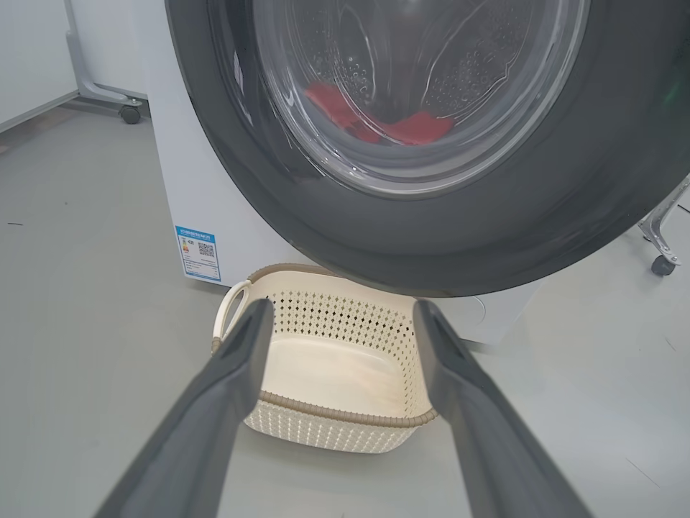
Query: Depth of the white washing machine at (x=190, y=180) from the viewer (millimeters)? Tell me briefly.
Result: Estimated at 423 mm.
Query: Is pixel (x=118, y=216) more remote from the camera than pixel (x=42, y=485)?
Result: yes
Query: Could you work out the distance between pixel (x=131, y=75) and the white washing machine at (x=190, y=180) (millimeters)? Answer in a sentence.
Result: It's about 692 mm.
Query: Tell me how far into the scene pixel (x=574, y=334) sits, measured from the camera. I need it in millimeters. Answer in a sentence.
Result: Pixel (x=574, y=334) sits about 677 mm away.
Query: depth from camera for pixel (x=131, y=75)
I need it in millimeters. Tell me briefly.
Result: Depth: 892 mm.
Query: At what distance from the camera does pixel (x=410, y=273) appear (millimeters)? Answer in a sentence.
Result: I'd say 353 mm.
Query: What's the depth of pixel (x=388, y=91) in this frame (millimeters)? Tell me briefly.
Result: Roughly 376 mm.
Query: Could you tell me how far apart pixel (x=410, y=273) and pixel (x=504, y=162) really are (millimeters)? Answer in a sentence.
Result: I get 139 mm.
